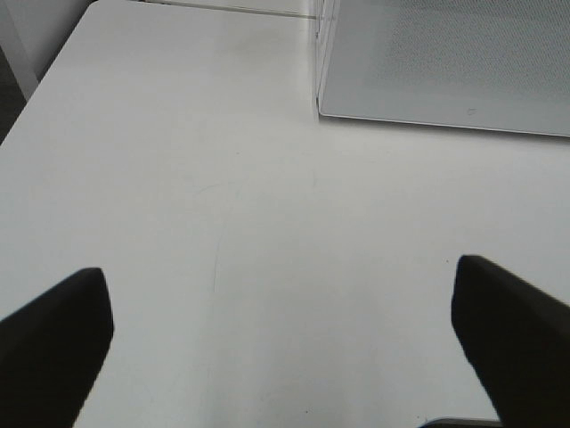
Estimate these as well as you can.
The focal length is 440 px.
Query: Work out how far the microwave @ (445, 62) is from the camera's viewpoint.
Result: 47.2 cm
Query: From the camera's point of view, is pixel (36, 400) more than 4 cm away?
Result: yes
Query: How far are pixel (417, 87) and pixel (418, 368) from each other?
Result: 29.8 cm
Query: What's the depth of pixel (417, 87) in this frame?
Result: 49.7 cm
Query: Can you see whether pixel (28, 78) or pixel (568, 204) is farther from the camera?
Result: pixel (28, 78)
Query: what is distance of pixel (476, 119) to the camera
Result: 52.9 cm
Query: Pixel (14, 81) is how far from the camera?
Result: 59.5 cm
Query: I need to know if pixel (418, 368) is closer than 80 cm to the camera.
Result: yes
